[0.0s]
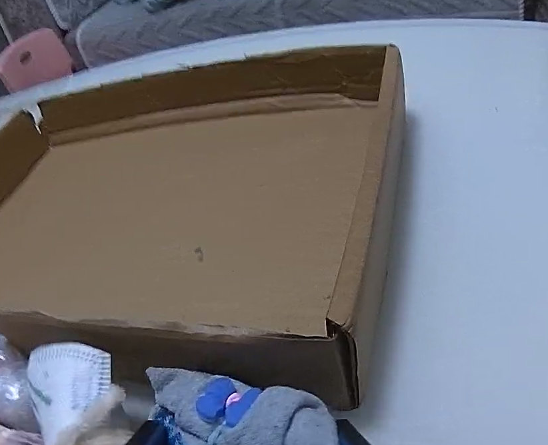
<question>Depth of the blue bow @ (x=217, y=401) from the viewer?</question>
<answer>Estimated at 12.9 cm.</answer>
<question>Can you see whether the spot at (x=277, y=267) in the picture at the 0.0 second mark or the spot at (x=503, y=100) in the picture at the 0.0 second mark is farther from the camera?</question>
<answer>The spot at (x=503, y=100) in the picture at the 0.0 second mark is farther.</answer>
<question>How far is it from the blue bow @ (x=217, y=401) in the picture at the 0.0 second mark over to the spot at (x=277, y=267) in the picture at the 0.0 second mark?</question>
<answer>Looks like 11.8 cm.</answer>
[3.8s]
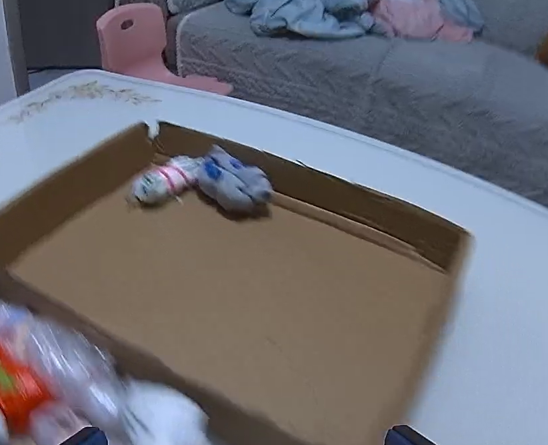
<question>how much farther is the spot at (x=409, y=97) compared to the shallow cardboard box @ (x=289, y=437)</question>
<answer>Looks like 93.8 cm.</answer>
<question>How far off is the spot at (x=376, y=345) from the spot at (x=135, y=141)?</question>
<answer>About 29.4 cm, straight-line.</answer>
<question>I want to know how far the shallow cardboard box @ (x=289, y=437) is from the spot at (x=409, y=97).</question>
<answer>Close to 107.2 cm.</answer>
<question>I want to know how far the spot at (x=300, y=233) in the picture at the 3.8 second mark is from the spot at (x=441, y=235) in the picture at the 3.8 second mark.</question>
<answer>Around 11.3 cm.</answer>
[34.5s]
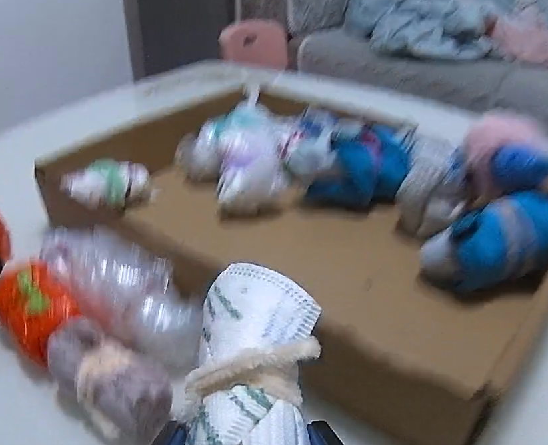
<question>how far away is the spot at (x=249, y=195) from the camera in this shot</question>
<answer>Maybe 31.7 cm.</answer>
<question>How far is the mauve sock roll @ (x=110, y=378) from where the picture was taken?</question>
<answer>Depth: 17.9 cm.</answer>
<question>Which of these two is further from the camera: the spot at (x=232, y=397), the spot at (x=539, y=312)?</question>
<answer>The spot at (x=539, y=312), I'd say.</answer>
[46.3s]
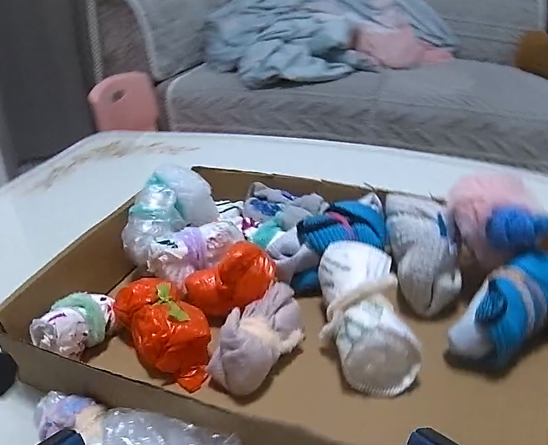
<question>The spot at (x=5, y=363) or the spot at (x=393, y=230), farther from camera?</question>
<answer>The spot at (x=393, y=230) is further.</answer>
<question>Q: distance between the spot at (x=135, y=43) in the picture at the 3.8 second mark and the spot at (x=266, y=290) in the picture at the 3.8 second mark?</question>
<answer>My estimate is 111.3 cm.</answer>
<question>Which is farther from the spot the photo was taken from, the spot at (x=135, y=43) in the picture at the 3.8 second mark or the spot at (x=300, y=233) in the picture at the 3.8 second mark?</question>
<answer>The spot at (x=135, y=43) in the picture at the 3.8 second mark, by depth.</answer>
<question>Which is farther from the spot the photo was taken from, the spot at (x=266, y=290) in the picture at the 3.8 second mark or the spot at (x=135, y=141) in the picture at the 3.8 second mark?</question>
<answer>The spot at (x=135, y=141) in the picture at the 3.8 second mark sits farther back.</answer>
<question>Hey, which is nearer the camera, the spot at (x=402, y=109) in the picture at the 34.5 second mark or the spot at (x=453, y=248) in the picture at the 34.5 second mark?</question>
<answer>The spot at (x=453, y=248) in the picture at the 34.5 second mark is closer.</answer>
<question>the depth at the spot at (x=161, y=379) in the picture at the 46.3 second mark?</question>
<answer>Approximately 26.0 cm.</answer>
